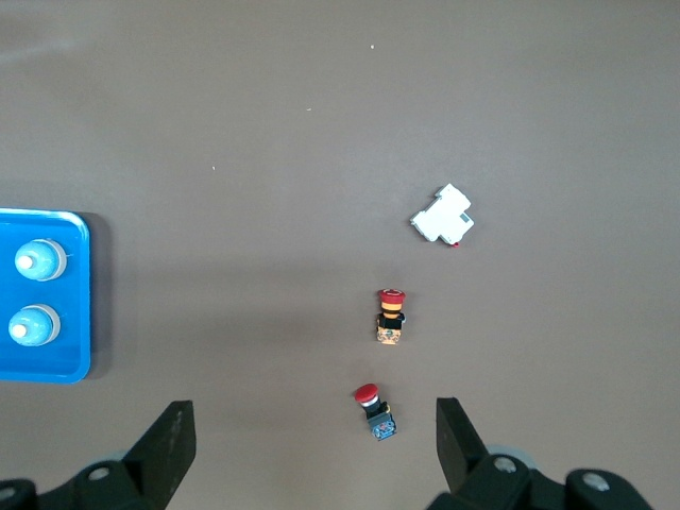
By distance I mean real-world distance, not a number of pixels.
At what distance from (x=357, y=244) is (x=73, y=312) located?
1.508ft

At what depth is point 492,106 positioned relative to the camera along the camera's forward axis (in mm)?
596

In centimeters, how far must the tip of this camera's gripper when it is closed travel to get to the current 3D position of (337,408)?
51.4

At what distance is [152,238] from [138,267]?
51 mm

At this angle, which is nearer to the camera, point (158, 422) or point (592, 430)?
point (158, 422)

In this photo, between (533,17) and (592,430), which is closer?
(533,17)

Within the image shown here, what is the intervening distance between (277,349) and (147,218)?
284mm

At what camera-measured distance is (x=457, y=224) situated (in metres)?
0.580

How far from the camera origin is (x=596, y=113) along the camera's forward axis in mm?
592

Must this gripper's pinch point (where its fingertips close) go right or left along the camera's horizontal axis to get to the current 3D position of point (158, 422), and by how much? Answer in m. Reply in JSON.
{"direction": "left", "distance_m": 0.048}

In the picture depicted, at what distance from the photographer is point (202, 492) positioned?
66.7 centimetres

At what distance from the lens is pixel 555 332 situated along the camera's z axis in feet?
2.043

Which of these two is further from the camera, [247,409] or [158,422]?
[247,409]

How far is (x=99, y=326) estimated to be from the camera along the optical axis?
0.647 m

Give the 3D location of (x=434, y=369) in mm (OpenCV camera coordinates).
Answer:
(142, 174, 635)

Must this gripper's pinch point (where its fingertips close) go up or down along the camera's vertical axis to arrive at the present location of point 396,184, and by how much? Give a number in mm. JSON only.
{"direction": "up", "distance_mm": 167}

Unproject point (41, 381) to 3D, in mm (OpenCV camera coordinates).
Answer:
(-460, 192, 623)

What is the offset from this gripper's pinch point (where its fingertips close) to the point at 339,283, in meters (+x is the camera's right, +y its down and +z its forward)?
(0.006, -0.019, 0.464)

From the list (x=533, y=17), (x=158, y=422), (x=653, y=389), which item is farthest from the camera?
(x=653, y=389)

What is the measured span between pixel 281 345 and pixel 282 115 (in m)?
0.350

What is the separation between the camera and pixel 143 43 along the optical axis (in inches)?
23.76

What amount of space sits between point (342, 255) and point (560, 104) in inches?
15.21

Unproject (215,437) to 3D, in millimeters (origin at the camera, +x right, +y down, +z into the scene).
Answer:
(-205, 290, 657)

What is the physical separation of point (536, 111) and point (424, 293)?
31.3 cm

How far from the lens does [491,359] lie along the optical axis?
63.0cm

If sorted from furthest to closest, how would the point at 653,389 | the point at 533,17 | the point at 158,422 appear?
the point at 653,389 → the point at 533,17 → the point at 158,422

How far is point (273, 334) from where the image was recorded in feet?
2.094
